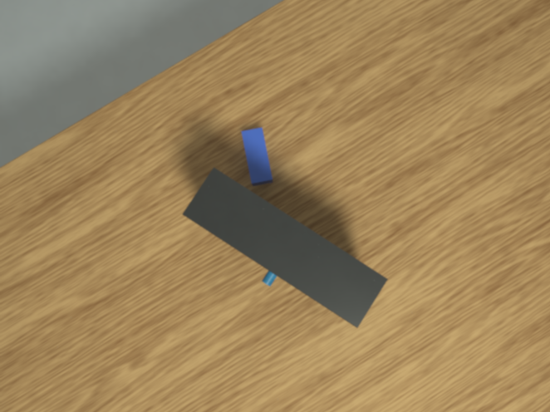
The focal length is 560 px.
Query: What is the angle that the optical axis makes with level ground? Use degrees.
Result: 83
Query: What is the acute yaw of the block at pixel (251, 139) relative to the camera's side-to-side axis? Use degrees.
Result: 79
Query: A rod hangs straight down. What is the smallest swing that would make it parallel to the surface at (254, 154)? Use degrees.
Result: 90
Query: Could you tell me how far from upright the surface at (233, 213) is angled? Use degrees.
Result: 90
